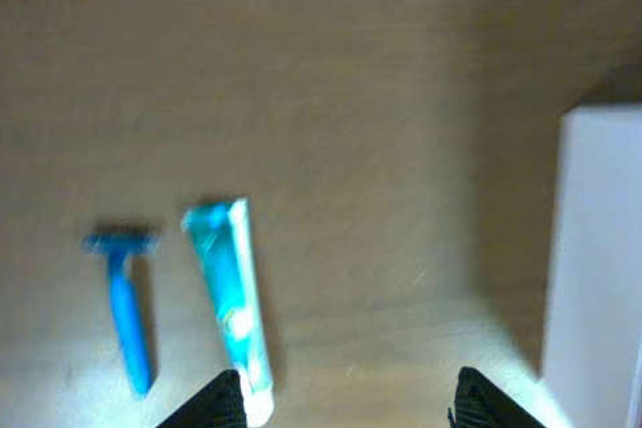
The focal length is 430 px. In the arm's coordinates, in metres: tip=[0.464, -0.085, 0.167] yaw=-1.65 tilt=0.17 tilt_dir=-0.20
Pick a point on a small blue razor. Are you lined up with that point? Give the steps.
Small blue razor: pixel (121, 244)
Going straight down, the gripper lands at: (346, 213)
Gap right in the picture ≈ -0.137 m
Gap up in the picture ≈ -0.019 m
Picture right, in the arm's axes = (cos(yaw), sin(yaw)) = (cos(-1.65), sin(-1.65)) = (-0.079, -0.997)
Picture up, in the arm's axes = (-sin(yaw), cos(yaw)) = (0.997, -0.079)
Move = gap right * picture right + gap up * picture up = -0.137 * (-0.079, -0.997) + (-0.019) * (0.997, -0.079) = (-0.008, 0.138) m
Target = tip + move = (0.464, -0.085) + (-0.008, 0.138) = (0.456, 0.053) m
Length of the move = sqrt((-0.008)^2 + 0.138^2) = 0.138 m
Lined up (within 0.02 m)? 0.138 >= 0.02, so no
